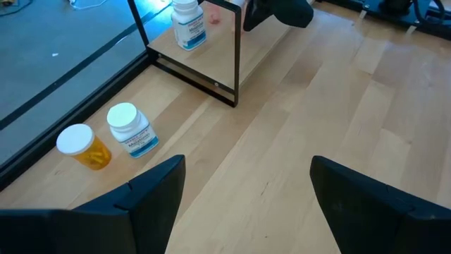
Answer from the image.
- The orange bottle at (85, 147): nearer than 12 centimeters to the end effector's fingertips? Write 1 for yes and 0 for no.
- 0
